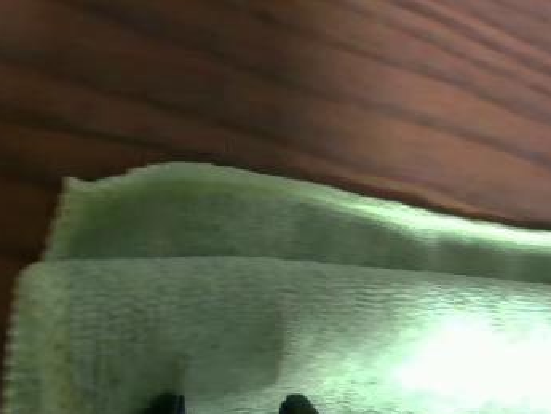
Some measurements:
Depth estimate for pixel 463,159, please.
approx. 6.0 in

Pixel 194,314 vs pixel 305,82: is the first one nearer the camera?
yes

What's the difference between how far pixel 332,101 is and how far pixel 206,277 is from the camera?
approx. 1.1 in

